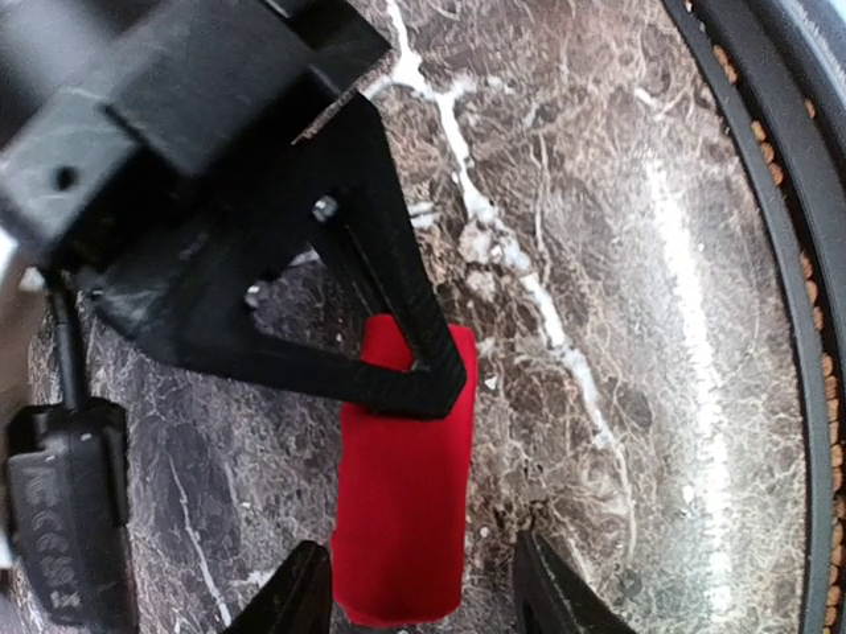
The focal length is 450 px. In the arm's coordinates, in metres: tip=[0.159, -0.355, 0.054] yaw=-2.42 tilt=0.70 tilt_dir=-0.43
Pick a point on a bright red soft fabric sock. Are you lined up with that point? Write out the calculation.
Bright red soft fabric sock: at (398, 540)
Spot straight below the gripper: (445, 534)
Gap right in the picture ≈ -0.011 m
Gap up in the picture ≈ -0.001 m
Picture right, in the arm's axes = (cos(yaw), sin(yaw)) = (cos(-2.42), sin(-2.42)) = (-0.751, -0.661)
Picture up, in the arm's axes = (-sin(yaw), cos(yaw)) = (0.661, -0.751)
Move = gap right × picture right + gap up × picture up = -0.011 × (-0.751, -0.661) + (-0.001) × (0.661, -0.751) = (0.008, 0.008) m
Target = tip + move = (0.159, -0.355) + (0.008, 0.008) = (0.167, -0.347) m
Length of the move = √(0.008² + 0.008²) = 0.011 m
Lined up (within 0.02 m)? 0.011 < 0.02, so yes
